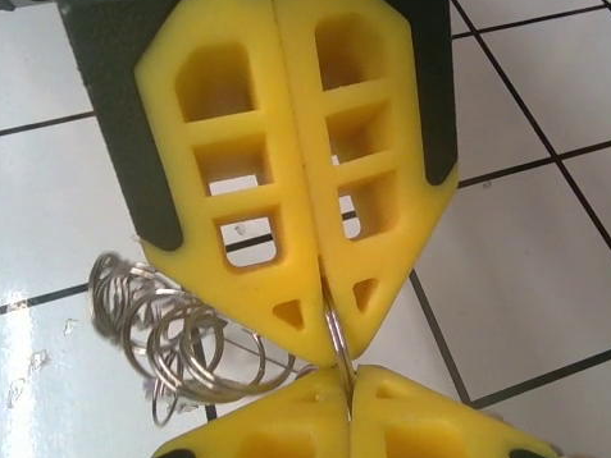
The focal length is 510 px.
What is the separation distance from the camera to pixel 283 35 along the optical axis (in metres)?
0.071

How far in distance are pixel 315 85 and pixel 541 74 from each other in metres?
0.266

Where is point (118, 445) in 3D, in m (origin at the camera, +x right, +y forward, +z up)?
(-0.072, 0.203, -0.084)

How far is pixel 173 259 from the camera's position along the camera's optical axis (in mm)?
79

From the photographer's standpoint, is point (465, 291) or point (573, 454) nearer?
point (573, 454)

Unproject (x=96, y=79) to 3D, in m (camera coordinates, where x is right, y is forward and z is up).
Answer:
(-0.028, 0.068, 0.020)

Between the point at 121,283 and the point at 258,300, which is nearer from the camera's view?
the point at 258,300

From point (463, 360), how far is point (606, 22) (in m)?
0.249

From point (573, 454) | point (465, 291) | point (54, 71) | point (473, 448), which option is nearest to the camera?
point (473, 448)

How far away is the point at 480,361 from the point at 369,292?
149 mm

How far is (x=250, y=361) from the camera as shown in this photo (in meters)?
0.216

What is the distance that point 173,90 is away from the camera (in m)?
0.070

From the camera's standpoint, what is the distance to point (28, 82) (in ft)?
0.945

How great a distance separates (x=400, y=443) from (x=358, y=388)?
0.040 ft

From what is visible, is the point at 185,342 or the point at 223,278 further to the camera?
the point at 185,342

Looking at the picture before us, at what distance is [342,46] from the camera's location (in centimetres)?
8.0

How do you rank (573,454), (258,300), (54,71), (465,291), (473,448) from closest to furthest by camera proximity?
(473,448) < (258,300) < (573,454) < (465,291) < (54,71)

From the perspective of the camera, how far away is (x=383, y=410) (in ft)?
0.243

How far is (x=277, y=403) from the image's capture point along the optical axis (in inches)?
3.07

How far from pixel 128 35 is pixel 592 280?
0.233 metres

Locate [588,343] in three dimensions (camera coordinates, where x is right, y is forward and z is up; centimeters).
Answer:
(12.5, 21.7, -5.1)

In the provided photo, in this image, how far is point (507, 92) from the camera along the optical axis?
28.3 cm

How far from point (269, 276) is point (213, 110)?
0.029 m
